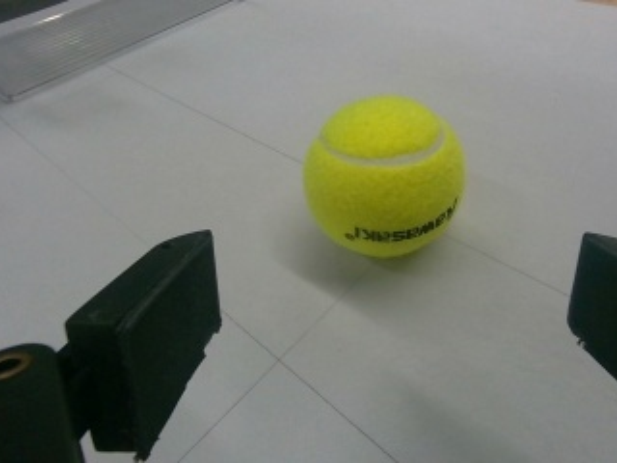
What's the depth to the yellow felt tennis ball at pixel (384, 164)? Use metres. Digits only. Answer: 0.147
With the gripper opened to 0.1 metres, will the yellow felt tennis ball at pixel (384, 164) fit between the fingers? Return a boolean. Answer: true
